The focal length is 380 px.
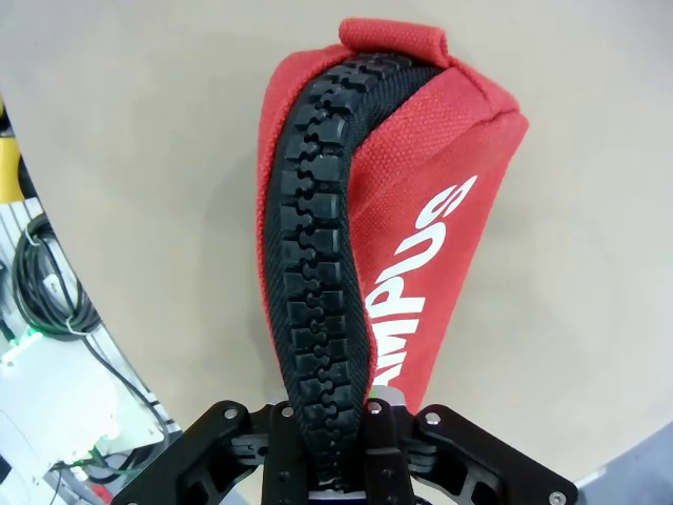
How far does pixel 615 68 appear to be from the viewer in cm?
14.3

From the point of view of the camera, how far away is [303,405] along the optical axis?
0.08 m

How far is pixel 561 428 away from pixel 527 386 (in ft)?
0.17

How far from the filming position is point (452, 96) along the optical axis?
92 mm

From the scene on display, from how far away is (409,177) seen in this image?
0.10 metres

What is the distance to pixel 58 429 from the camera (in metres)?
0.30

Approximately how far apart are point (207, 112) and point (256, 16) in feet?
0.18

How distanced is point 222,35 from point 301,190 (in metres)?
0.14

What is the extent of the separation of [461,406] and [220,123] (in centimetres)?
20.5

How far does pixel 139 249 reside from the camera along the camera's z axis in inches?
7.88

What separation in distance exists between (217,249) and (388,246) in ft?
0.36

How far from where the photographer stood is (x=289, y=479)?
0.08 meters

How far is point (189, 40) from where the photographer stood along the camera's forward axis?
0.16 m

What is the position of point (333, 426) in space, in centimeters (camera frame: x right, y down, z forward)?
(-0.1, 3.9, 8.5)

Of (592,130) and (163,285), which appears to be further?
(163,285)

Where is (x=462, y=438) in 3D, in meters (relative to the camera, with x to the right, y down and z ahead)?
(0.033, 0.047, 0.091)

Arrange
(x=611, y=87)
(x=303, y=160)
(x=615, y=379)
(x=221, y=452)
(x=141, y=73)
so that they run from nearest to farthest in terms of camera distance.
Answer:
(x=303, y=160) → (x=221, y=452) → (x=611, y=87) → (x=141, y=73) → (x=615, y=379)

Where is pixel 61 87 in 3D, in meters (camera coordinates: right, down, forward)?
(-0.171, -0.107, 0.175)

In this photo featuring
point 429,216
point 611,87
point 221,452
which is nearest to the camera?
point 221,452

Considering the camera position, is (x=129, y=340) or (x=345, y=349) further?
(x=129, y=340)

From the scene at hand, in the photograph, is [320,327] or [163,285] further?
[163,285]

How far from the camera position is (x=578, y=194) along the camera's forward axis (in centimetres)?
16.5

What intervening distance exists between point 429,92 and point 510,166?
99 mm
